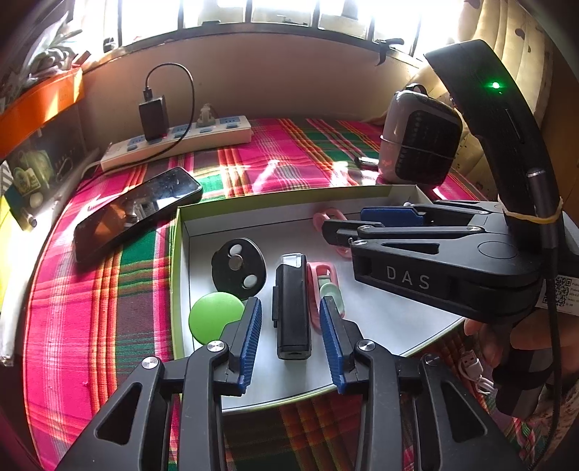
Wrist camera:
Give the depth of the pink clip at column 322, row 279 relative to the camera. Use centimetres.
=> Its depth is about 14.8 cm.
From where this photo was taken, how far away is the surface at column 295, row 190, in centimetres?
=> That's 18.1 cm.
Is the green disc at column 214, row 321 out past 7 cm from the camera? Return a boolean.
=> true
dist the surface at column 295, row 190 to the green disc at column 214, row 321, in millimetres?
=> Best guess: 120 mm.
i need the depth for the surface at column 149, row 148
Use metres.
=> It's about 0.261 m away.
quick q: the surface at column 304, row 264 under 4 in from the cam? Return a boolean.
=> false
